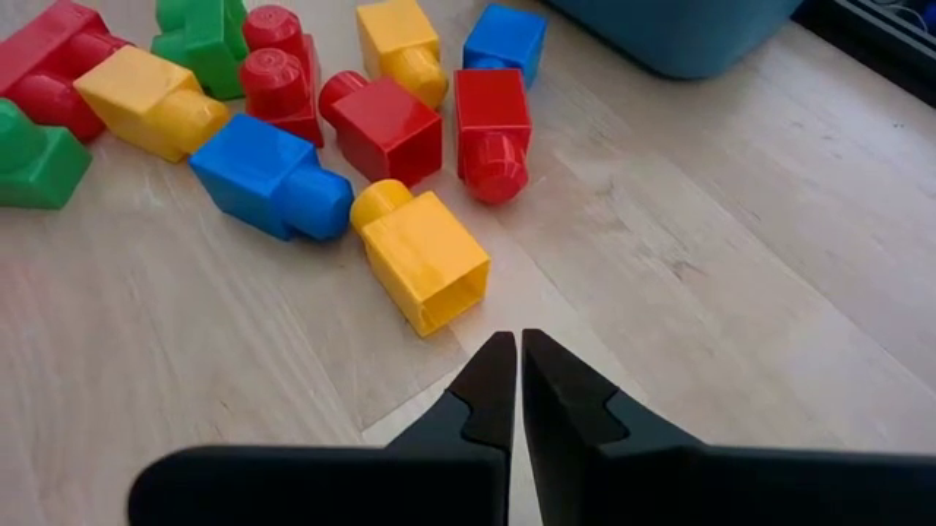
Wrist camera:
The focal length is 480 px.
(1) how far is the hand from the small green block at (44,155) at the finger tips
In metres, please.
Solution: 0.22 metres.
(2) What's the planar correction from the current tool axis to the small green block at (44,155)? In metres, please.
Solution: 0.19 metres to the left, 0.03 metres up.
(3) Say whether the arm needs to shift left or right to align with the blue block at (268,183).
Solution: Left.
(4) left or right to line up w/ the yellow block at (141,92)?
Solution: Left.
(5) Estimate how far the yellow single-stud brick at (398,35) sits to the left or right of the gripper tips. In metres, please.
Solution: 0.05 metres to the left.
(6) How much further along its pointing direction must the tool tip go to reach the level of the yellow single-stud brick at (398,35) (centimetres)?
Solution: 15 centimetres.
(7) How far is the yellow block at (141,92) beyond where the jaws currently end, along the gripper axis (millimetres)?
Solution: 117 millimetres.
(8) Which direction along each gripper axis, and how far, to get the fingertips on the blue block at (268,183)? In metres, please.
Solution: 0.09 metres to the left, 0.02 metres up, 0.08 metres forward.
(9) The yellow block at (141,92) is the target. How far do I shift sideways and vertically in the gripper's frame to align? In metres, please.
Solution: 0.15 metres to the left, 0.05 metres up.
